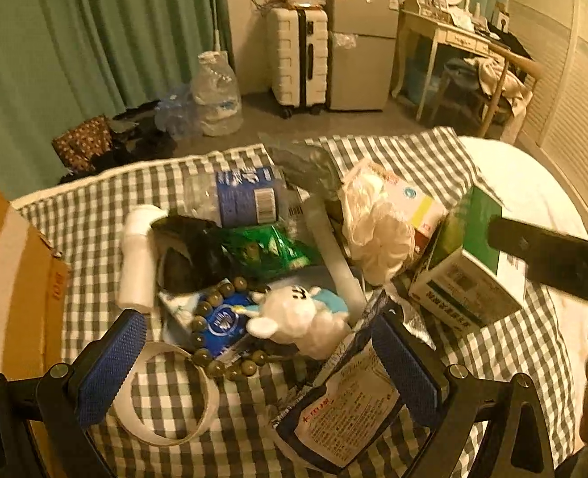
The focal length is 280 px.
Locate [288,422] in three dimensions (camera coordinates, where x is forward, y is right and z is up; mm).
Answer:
(122, 0, -97)

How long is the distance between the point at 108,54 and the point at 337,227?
1.892 meters

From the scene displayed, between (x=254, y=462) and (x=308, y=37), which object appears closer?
(x=254, y=462)

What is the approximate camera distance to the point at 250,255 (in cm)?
19.2

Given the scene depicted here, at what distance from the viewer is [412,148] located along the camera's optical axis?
33.1 cm

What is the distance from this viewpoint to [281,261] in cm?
19.9

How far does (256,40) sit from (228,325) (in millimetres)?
1758

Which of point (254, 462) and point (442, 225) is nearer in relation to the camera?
point (254, 462)

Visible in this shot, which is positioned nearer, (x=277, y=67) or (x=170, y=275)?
(x=170, y=275)

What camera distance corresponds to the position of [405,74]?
1592 millimetres

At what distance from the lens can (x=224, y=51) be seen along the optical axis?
1.371m

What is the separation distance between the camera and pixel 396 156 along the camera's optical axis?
1.048 feet

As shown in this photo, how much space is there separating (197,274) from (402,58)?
1.991 m

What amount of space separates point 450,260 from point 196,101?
1361mm

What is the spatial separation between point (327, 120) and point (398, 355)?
156.0 cm

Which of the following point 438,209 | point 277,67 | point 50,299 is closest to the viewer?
point 50,299

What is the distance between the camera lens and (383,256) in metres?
0.204

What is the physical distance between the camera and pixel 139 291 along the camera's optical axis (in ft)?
0.630

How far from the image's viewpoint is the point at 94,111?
4.101ft

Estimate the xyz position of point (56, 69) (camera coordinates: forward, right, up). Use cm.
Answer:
(80.9, -119.5, 89.6)

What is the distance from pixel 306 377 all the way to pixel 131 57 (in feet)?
6.428

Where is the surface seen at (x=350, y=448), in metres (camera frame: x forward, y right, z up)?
(0.134, 0.041, -0.130)

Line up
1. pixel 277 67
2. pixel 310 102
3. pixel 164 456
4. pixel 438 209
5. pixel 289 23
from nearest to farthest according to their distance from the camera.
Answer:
pixel 164 456 < pixel 438 209 < pixel 289 23 < pixel 277 67 < pixel 310 102
